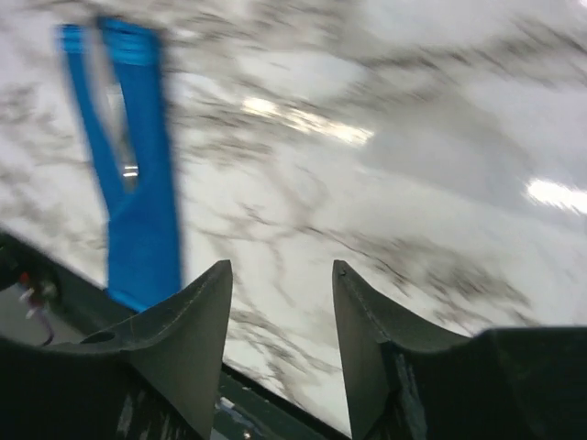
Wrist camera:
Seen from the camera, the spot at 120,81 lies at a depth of 23.3 centimeters.
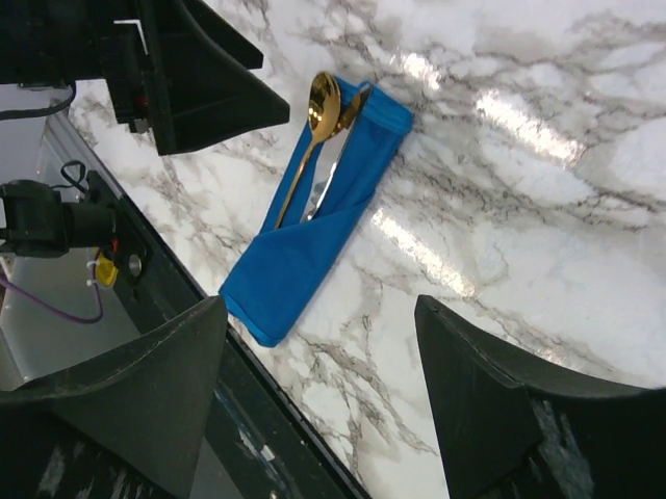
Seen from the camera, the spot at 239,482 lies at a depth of 45.1 centimeters.
